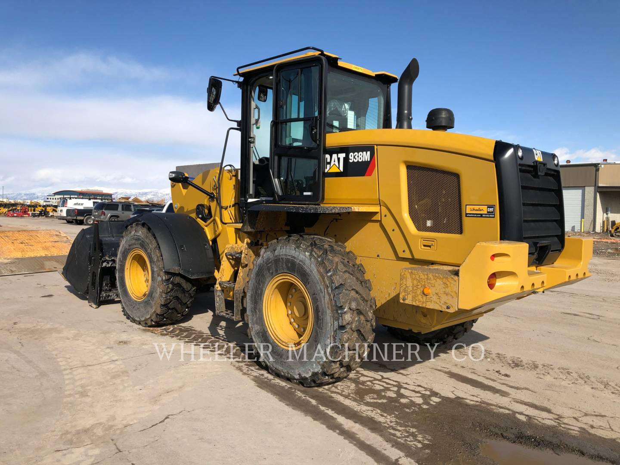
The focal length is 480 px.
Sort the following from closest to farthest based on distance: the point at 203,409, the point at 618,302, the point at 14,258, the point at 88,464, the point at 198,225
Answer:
the point at 88,464 < the point at 203,409 < the point at 198,225 < the point at 618,302 < the point at 14,258

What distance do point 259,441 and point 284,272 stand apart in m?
1.48

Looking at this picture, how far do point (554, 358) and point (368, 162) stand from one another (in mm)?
3072

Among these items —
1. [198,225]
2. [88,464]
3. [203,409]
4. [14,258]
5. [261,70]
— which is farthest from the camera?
[14,258]

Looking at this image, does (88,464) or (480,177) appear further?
(480,177)

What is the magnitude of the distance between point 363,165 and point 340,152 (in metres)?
0.30

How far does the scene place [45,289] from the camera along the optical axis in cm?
857

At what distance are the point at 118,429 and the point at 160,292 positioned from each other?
8.33 feet

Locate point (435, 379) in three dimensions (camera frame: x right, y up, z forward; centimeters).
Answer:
(119, -139, 454)

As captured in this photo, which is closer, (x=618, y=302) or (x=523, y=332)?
(x=523, y=332)

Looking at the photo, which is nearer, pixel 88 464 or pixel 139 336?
pixel 88 464

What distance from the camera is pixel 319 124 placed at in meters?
4.42

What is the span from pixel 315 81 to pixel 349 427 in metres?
3.03

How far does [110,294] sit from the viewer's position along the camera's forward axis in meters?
7.16

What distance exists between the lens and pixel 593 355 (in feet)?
17.4

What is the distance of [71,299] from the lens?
7.77 meters

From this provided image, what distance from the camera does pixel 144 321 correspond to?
19.7ft

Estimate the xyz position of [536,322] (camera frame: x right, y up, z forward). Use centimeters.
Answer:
(323, -129, 682)

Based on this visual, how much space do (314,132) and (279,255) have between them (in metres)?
1.19

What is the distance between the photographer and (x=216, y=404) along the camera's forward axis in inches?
148

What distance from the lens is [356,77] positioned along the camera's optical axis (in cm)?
503

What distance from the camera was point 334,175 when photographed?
450 cm

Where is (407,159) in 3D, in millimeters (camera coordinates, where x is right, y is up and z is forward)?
(823, 613, 4020)
